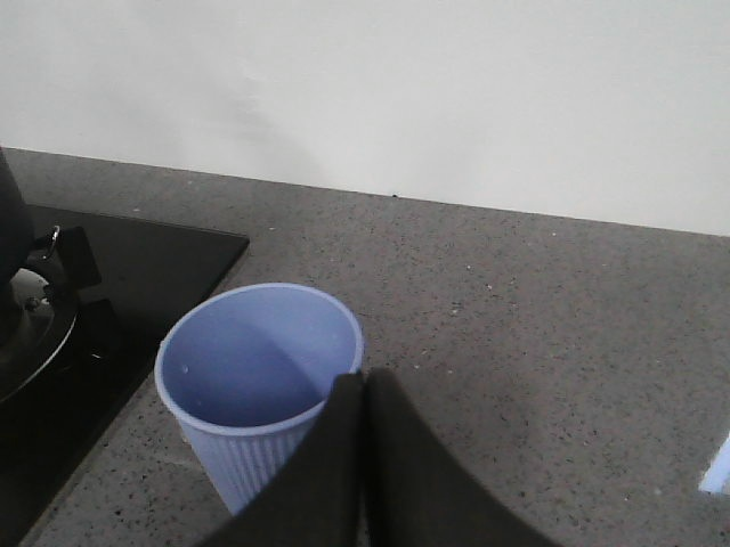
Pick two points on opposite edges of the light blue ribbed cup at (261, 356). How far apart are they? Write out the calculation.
Physical size ≈ 8.2 cm
Endpoints: (190, 440), (318, 290)
Size in pixels = sqrt((318 - 190)^2 + (440 - 290)^2) = 197 px
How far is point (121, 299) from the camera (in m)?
0.41
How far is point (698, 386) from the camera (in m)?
0.34
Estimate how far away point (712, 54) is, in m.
0.39
